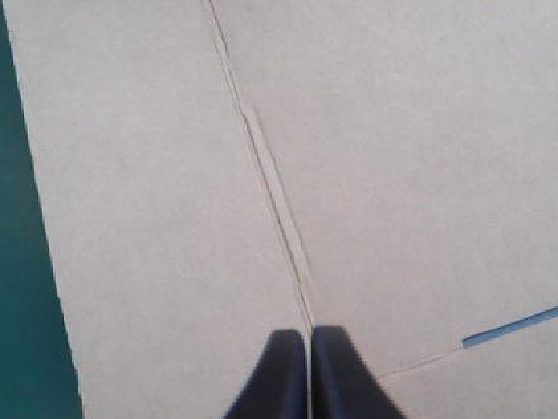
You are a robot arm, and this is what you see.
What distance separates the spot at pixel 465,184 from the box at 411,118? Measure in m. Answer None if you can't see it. 0.041
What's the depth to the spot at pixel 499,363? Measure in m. 0.270
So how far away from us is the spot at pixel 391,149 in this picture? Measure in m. 0.305
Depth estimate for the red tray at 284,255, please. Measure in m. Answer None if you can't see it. None
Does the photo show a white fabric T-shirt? no
